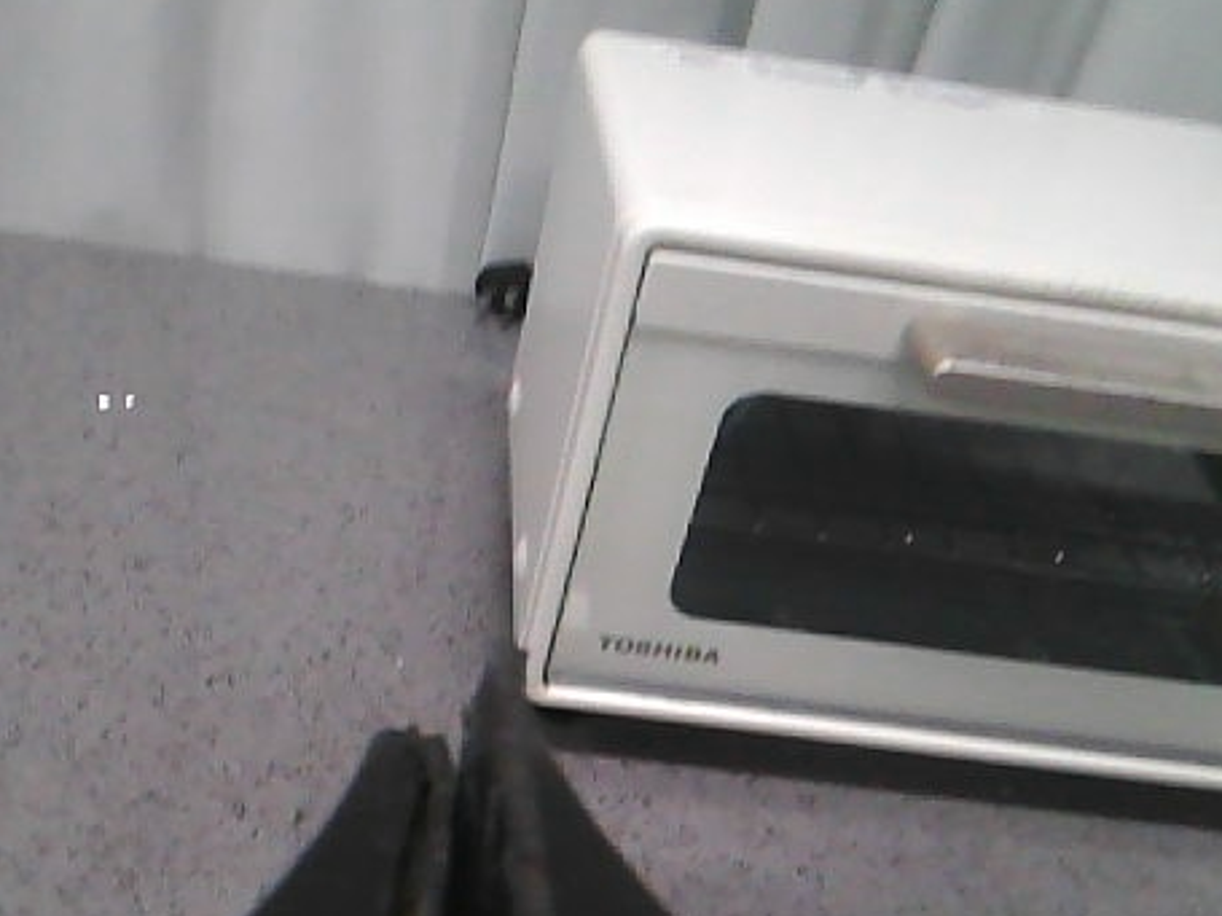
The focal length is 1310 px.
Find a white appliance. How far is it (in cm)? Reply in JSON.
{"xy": [919, 388], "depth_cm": 36.6}
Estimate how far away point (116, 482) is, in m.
0.56
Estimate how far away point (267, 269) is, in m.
0.77
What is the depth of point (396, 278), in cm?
77.6
